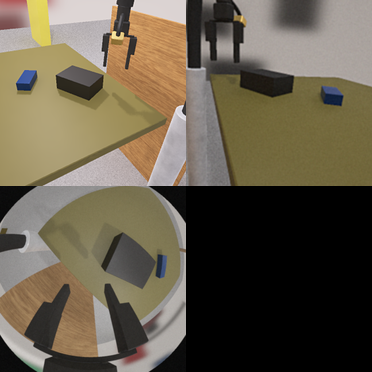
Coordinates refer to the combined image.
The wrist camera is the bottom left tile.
[request] From the camera, how far is the block @ (161, 266) (mm)? Spell it out.
[reply] One hundred seventy-nine millimetres
[request] Is the box @ (128, 261) further back in the scene than the spot at (29, 267)?
[reply] No
[request] Tell me how far into the scene the spot at (123, 215) sits, measured from the camera. [mm] Spell it out.
[reply] One hundred thirty-three millimetres
[request] Can you estimate how far the block @ (161, 266) is from the box @ (128, 261) (mm)? Spell it out.
[reply] Two hundred fourteen millimetres
[request] Estimate the camera's range to the spot at (146, 233). [mm] Spell it out.
[reply] One hundred fifty-five millimetres
[request] Which has more distance from the camera: the spot at (156, 286) or the spot at (30, 240)?
[reply] The spot at (156, 286)
[request] Work out how far the spot at (79, 254) is from the camera's viewpoint. [mm] Spell it out.
[reply] One hundred eighty-three millimetres
[request] What depth would a depth sensor at the camera report for the spot at (107, 251) (mm)? Spell it out.
[reply] One hundred eighty-four millimetres
